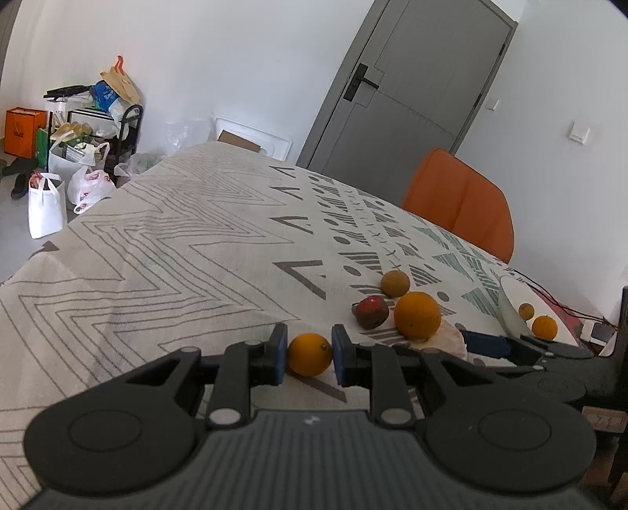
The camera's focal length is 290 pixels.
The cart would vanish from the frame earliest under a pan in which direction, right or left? right
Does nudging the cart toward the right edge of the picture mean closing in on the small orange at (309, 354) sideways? yes
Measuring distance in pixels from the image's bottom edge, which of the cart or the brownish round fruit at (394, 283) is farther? the cart
